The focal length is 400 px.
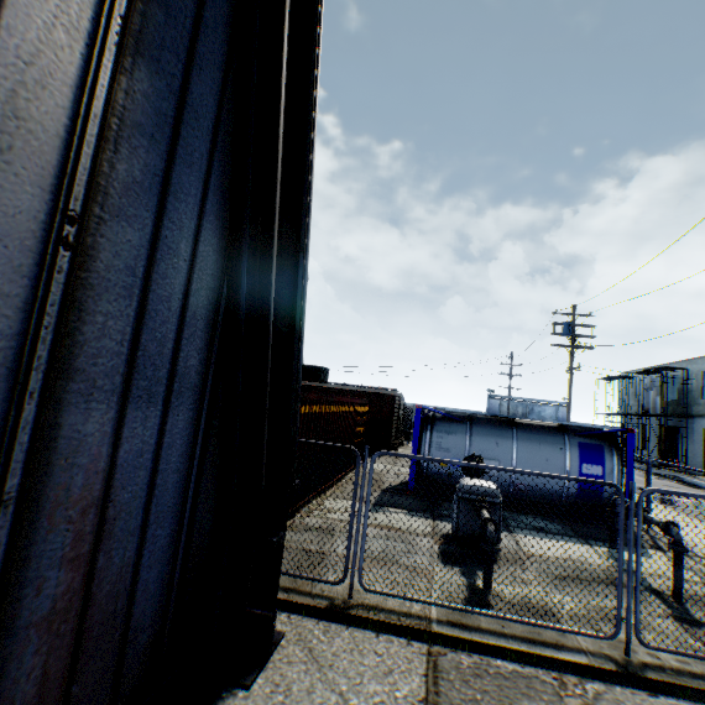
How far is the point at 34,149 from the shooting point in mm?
1621

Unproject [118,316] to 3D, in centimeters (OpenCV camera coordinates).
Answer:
(-120, -19, 210)

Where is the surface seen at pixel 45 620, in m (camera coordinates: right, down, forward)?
(-1.39, 1.22, 1.87)

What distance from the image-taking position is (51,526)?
1.86 metres

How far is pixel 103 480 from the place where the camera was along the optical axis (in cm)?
211

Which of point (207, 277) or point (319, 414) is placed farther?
point (319, 414)

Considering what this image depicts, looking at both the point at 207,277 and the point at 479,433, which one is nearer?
the point at 207,277

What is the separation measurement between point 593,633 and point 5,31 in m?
7.64

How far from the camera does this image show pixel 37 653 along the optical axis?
1.86 metres

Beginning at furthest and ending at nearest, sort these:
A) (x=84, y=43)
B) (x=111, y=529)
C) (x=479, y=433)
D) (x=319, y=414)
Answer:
(x=479, y=433) > (x=319, y=414) > (x=111, y=529) > (x=84, y=43)

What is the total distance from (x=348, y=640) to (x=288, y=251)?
3.88 m

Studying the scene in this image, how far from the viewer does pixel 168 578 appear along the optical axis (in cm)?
273

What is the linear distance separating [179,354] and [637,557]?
6.25 metres

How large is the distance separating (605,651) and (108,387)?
6.70 meters

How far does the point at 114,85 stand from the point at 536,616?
7.65 meters

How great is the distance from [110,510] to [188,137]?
2211mm

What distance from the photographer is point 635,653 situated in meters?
5.14

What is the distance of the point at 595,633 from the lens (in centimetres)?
519

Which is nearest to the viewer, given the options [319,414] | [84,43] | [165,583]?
[84,43]

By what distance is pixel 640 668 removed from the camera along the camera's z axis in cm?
482

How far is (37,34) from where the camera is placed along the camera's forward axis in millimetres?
1591

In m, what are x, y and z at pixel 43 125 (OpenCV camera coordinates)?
(-1.24, -0.92, 1.65)

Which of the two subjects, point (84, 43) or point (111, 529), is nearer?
point (84, 43)
